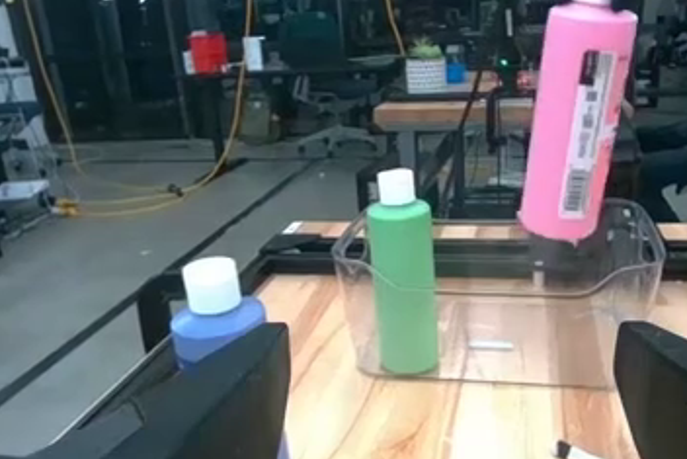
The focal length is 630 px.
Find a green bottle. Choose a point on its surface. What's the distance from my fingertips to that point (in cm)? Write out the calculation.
Where the fingertips would meet: pixel (465, 351), depth: about 11.0 cm
Green bottle: pixel (403, 282), depth: about 48.4 cm
Ahead = object depth - fingertip depth = 48.4 - 11.0 = 37.4 cm
Right of the fingertips: about -1.3 cm
Down from the fingertips: about 1.3 cm
Distance = sqrt(ahead^2 + right^2 + down^2) = sqrt(37.4^2 + (-1.3)^2 + 1.3^2) = 37.4 cm
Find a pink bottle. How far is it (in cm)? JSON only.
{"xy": [578, 98], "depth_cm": 35.7}
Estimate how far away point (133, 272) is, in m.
2.975
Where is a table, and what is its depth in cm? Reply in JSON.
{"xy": [510, 450], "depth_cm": 42.7}
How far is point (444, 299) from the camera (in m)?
0.491
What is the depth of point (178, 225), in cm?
359.6
